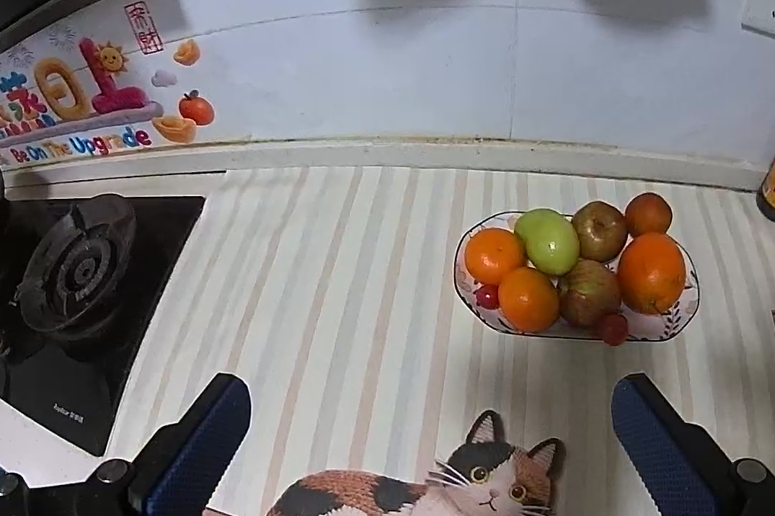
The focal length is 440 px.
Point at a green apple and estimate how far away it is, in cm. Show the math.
Pixel: (546, 241)
Edge pixels: (525, 253), (574, 228)
Apparent span = √((574 - 525)² + (253 - 228)²) = 55 px
Physical span ≈ 5.2 cm
Depth = focal length · physical span / apparent span = 440 · 5.2 / 55 = 41.6 cm
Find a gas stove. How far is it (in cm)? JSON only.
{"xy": [64, 277], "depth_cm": 49.6}
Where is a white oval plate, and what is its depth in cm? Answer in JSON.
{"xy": [688, 305], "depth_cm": 41.5}
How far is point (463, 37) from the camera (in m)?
0.445
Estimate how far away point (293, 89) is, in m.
0.522
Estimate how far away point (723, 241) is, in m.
0.485
